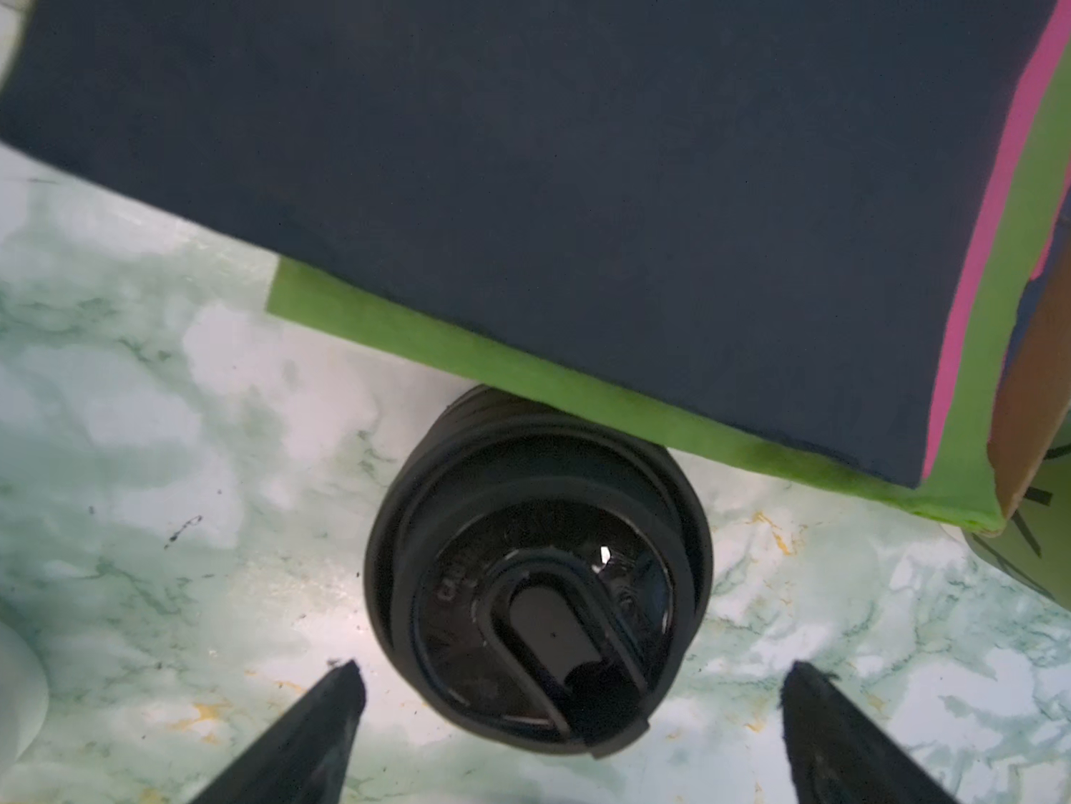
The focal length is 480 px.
(1) Let's figure out how wide the black sip lid located at (537, 570) is. I need it in centimetres.
Solution: 8.2 centimeters
(2) I want to know how far the black sip lid located at (537, 570) is from the camera. I need it in centimetres.
Solution: 10.7 centimeters
